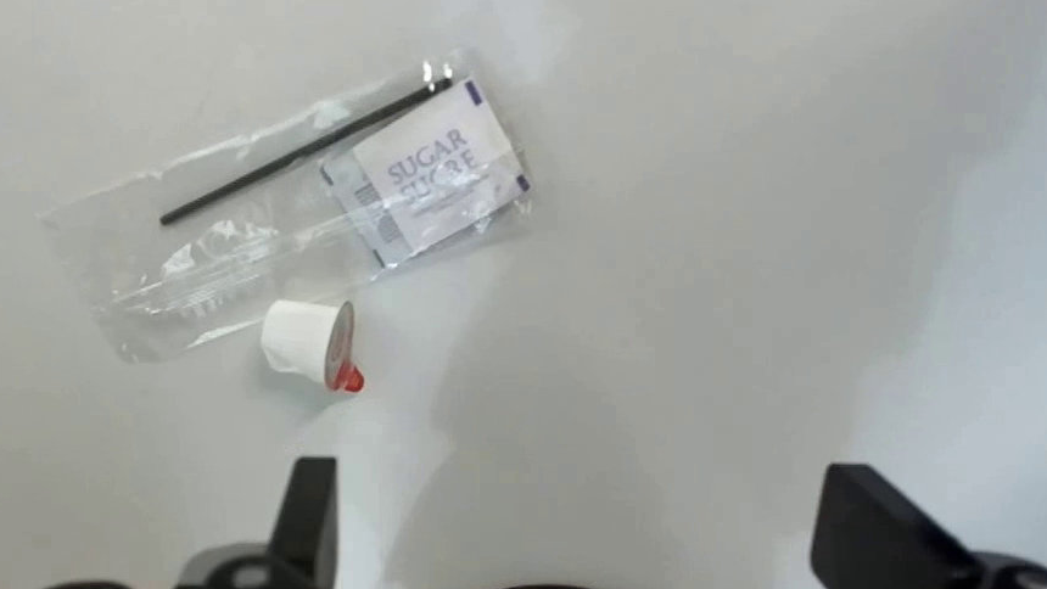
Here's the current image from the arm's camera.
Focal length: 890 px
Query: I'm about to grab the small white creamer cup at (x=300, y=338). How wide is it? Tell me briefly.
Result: The width across the small white creamer cup at (x=300, y=338) works out to 0.035 m.
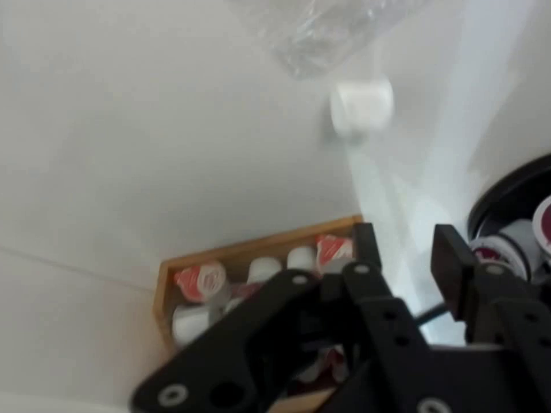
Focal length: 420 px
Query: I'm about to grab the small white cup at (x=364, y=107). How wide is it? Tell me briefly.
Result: The width across the small white cup at (x=364, y=107) works out to 0.040 m.
